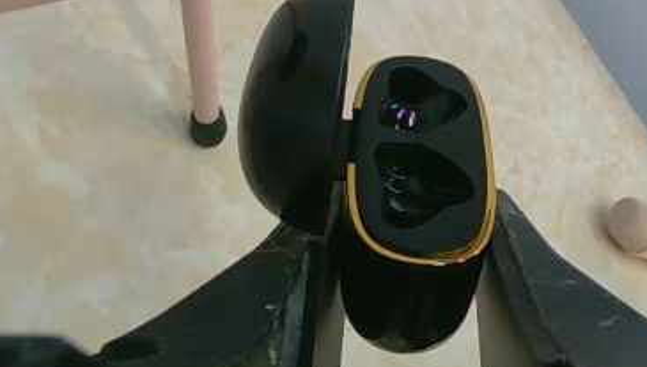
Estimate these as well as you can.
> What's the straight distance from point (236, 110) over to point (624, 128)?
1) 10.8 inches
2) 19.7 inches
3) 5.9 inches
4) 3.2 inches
2
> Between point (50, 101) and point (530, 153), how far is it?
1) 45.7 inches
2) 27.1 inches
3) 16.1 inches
3
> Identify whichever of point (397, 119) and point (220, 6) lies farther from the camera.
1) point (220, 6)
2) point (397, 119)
1
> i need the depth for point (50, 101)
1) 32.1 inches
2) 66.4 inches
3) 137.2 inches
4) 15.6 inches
4
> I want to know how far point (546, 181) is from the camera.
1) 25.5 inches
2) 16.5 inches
1
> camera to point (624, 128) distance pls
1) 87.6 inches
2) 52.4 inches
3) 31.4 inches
3
